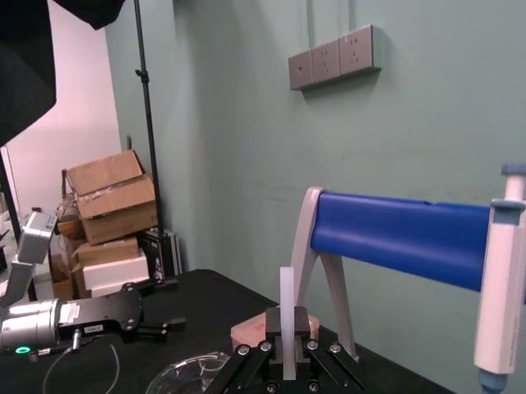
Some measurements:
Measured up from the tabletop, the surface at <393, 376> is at 0cm.
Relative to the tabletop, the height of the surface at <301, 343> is 24cm.
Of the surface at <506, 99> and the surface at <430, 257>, the surface at <506, 99> is higher.
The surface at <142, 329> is 11cm above the tabletop.
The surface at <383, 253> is 22cm above the tabletop.
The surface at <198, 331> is 0cm above the tabletop.
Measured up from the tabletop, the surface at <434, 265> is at 21cm.
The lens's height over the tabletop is 32cm.
